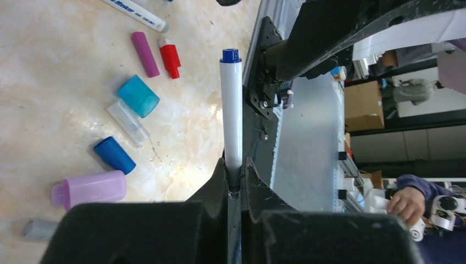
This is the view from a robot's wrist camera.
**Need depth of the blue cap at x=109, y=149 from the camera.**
0.181 m.

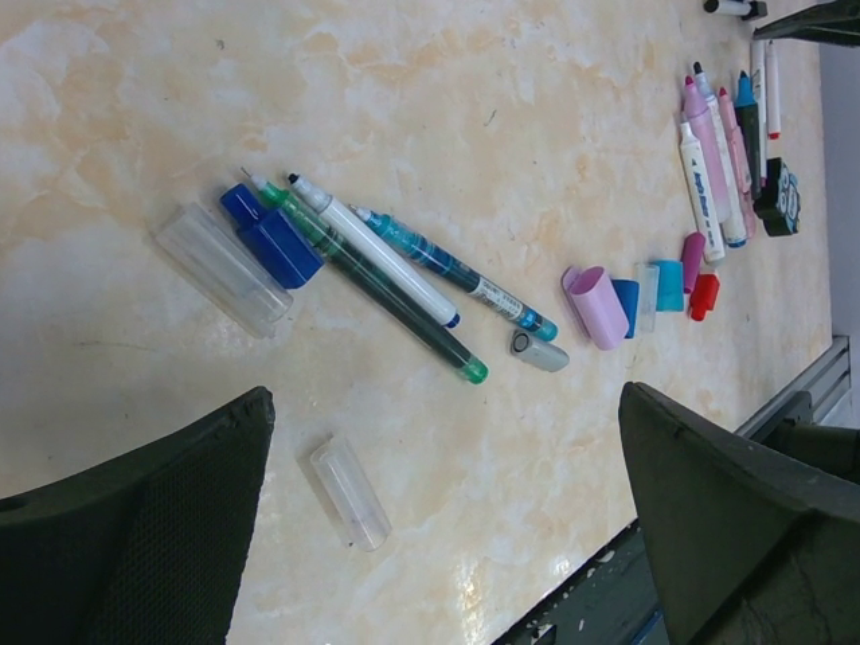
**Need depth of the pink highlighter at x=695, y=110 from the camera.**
0.383 m.

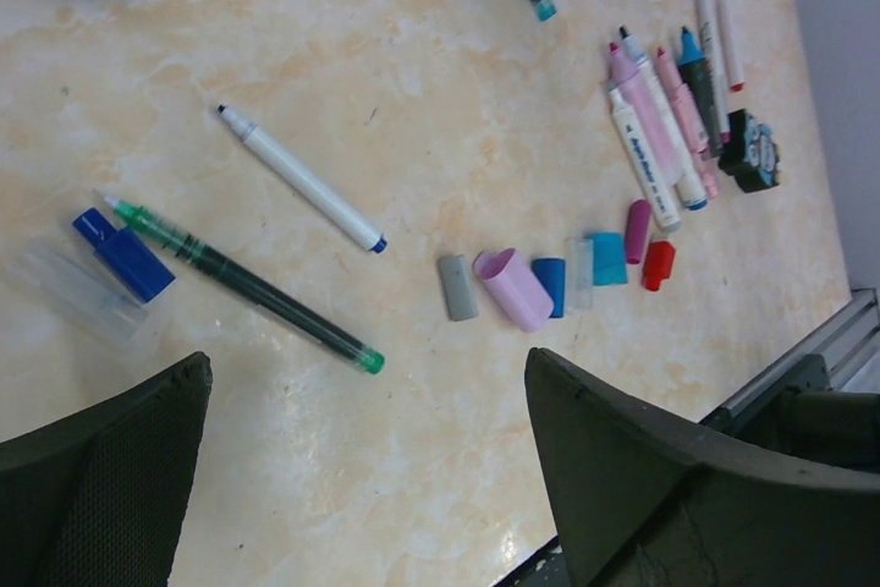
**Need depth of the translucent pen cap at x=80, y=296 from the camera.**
0.167 m.

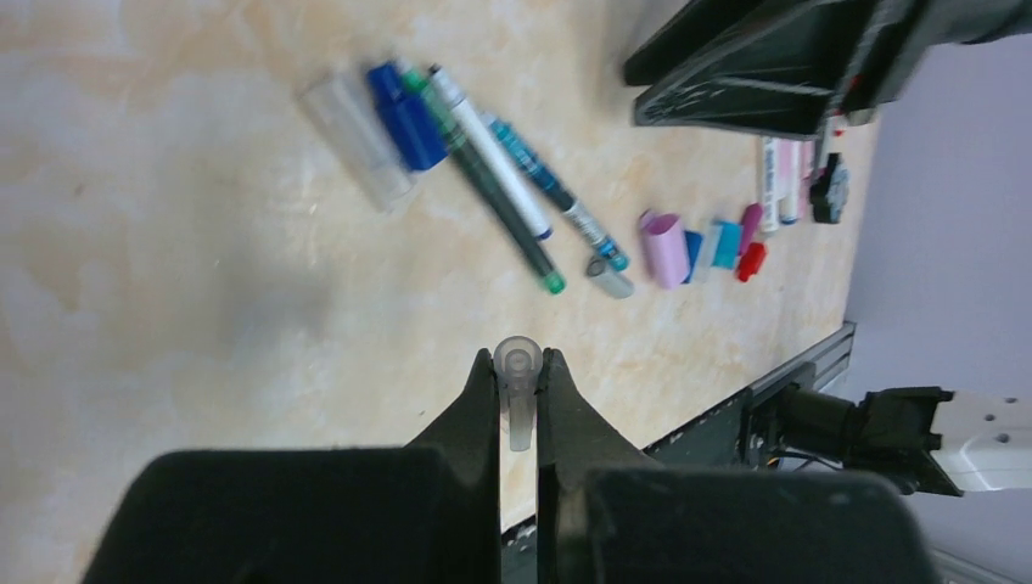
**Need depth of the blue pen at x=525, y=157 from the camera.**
0.209 m.

